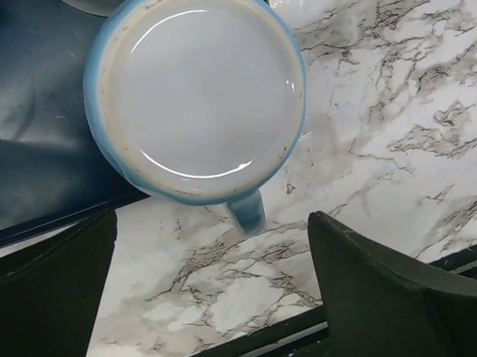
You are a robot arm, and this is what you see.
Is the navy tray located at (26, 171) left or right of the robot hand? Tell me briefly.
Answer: That's left.
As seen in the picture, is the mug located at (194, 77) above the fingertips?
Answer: Yes.
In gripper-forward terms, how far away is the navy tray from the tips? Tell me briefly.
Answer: Approximately 4.6 cm.
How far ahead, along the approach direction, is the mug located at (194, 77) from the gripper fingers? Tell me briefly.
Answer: 1.7 cm from the fingertips.
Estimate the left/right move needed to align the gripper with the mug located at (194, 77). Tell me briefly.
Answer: That's 0.4 cm to the left.
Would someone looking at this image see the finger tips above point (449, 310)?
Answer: Yes.
